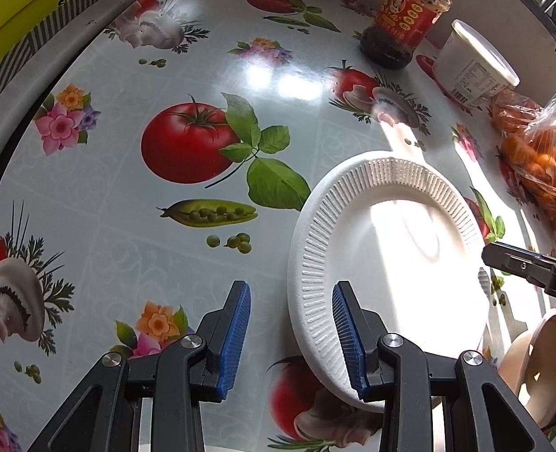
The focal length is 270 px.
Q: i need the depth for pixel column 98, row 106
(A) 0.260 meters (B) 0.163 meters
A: B
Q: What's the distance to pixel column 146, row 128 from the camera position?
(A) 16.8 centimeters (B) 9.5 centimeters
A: A
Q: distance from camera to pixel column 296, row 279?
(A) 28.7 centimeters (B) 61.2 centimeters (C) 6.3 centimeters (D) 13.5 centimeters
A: D
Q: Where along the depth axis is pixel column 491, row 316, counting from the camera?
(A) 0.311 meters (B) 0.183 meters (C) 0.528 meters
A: B
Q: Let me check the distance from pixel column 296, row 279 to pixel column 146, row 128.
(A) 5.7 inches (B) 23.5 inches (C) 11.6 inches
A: A
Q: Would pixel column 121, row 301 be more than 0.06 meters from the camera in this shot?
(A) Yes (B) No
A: A
